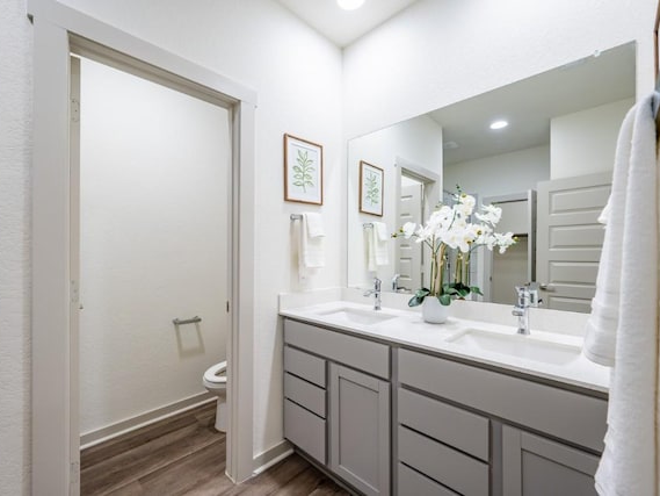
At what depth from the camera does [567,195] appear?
1.42 metres

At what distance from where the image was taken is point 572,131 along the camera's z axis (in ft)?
4.64

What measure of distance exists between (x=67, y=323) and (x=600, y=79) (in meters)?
2.34

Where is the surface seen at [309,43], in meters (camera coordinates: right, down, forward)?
(-0.14, -1.34, 2.03)

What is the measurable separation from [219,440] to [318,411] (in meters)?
0.83

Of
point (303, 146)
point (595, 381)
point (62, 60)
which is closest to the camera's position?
point (595, 381)

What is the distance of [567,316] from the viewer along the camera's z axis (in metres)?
1.39

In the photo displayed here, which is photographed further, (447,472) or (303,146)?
(303,146)

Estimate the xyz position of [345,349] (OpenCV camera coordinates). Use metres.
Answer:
(0.07, 0.49, 1.51)

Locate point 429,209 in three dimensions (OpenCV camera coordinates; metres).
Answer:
(0.58, -0.23, 1.85)

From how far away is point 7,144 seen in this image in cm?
101

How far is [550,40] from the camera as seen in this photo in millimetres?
1437

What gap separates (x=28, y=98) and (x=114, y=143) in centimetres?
107

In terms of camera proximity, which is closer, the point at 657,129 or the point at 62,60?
the point at 657,129

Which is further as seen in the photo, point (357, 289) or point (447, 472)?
point (357, 289)

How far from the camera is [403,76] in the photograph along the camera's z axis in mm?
1933

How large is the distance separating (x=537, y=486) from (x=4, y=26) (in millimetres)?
2291

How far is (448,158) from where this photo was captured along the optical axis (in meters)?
1.79

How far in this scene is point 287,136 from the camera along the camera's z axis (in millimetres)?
1889

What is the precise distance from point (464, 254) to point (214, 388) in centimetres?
177

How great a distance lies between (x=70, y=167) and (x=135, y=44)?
1.91ft

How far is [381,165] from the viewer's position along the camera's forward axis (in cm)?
210

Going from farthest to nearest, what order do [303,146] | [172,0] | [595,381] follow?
1. [303,146]
2. [172,0]
3. [595,381]
